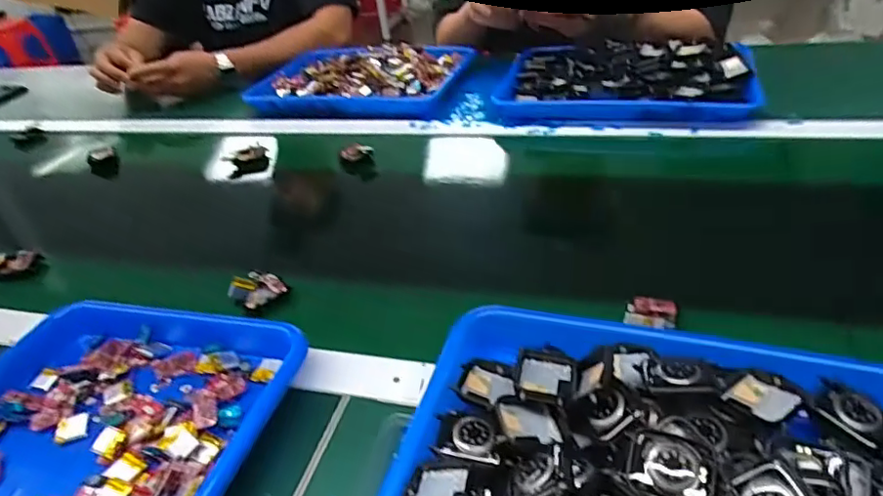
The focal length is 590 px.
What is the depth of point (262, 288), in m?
0.522
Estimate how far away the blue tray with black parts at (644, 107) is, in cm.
79.8
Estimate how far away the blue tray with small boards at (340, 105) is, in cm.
95.7
